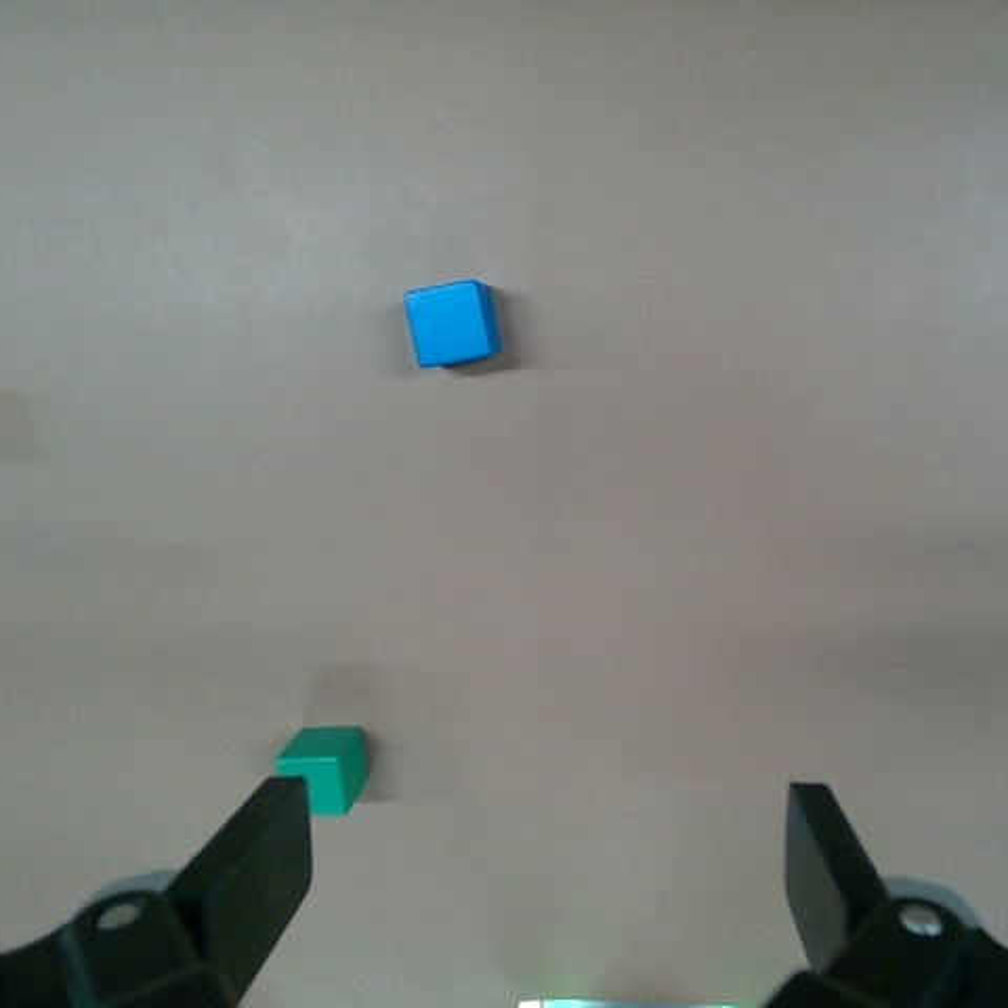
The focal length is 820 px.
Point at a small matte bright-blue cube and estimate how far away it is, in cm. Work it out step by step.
Pixel: (452, 316)
Edge pixels: (411, 332), (494, 315)
Size in pixels = √((494 - 411)² + (332 - 315)²) = 85 px
Actual size ≈ 5.5 cm
Distance from the camera = focal length · actual size / size in pixels = 820 · 5.5 / 85 = 53.1 cm
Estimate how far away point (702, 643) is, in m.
0.612
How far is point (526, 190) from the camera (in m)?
0.552
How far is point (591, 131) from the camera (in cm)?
54.3
